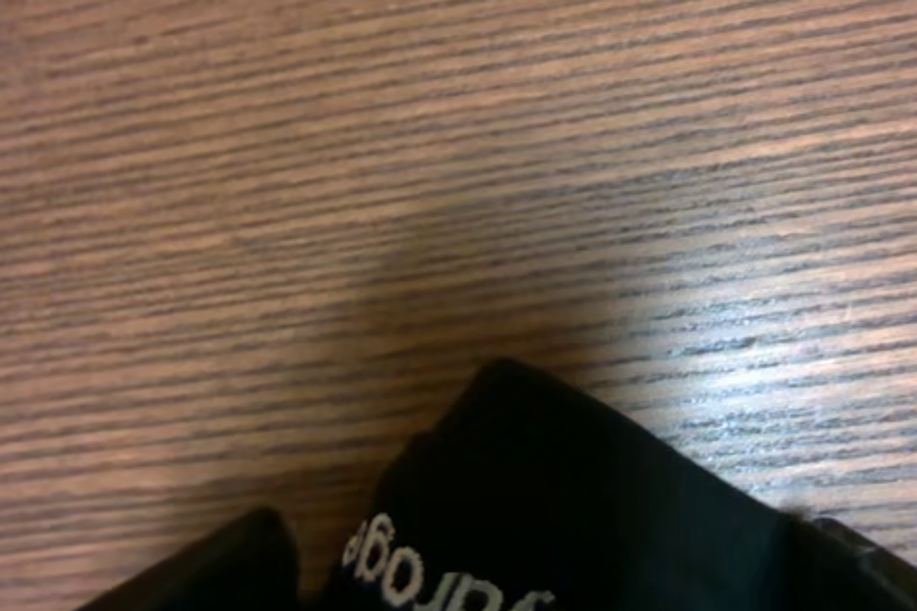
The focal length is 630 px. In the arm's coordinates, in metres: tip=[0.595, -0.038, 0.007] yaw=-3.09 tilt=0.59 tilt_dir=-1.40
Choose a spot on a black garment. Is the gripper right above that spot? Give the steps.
Black garment: pixel (553, 550)
Spot straight below the gripper: (538, 543)
Offset right in the image ≈ 0.003 m
Offset up in the image ≈ 0.002 m
Image right, in the arm's axes = (cos(yaw), sin(yaw)) = (cos(-3.09), sin(-3.09)) = (-0.999, -0.052)
Image up, in the arm's axes = (-sin(yaw), cos(yaw)) = (0.052, -0.999)
Move = offset right · image right + offset up · image up = 0.003 · (-0.999, -0.052) + 0.002 · (0.052, -0.999) = (-0.003, -0.002) m
Target = tip + move = (0.595, -0.038) + (-0.003, -0.002) = (0.592, -0.040) m
Length of the move = √((-0.003)² + (-0.002)²) = 0.004 m
Lined up (within 0.02 m)? 0.004 < 0.02, so yes
